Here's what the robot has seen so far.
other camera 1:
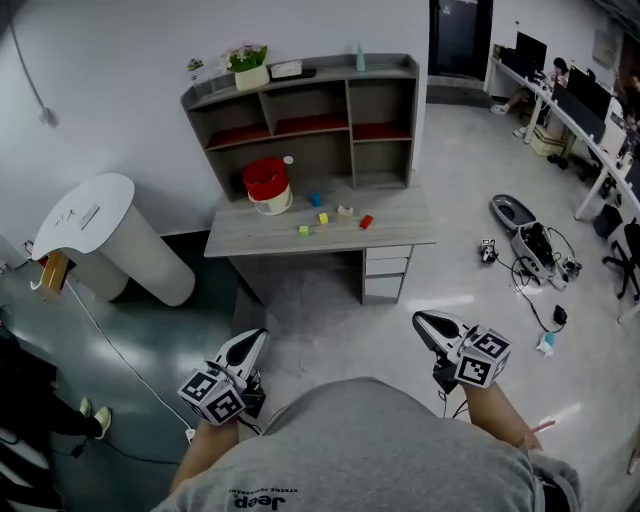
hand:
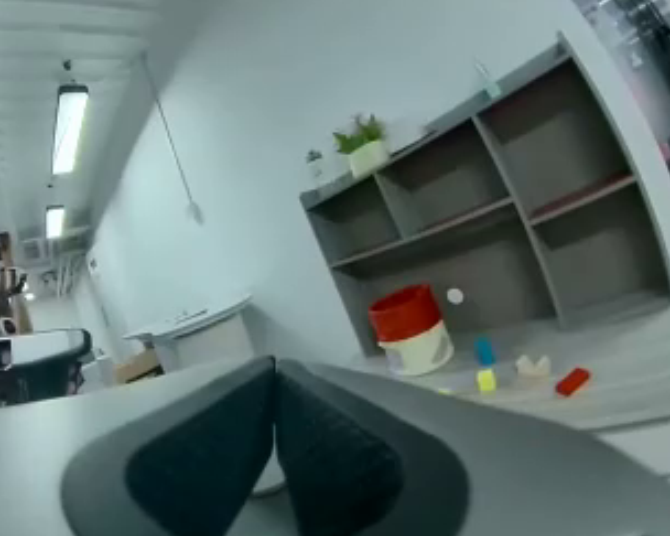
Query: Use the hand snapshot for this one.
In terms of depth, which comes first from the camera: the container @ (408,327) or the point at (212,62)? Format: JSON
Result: {"answer": "container @ (408,327)"}
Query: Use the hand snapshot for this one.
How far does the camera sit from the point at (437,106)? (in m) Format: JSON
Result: {"answer_m": 0.85}
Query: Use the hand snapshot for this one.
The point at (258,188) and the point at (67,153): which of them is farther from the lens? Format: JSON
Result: {"answer": "point at (67,153)"}
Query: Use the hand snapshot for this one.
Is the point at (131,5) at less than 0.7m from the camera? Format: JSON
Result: {"answer": false}
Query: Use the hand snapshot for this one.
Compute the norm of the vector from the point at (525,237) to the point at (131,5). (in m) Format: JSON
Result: {"answer_m": 2.28}
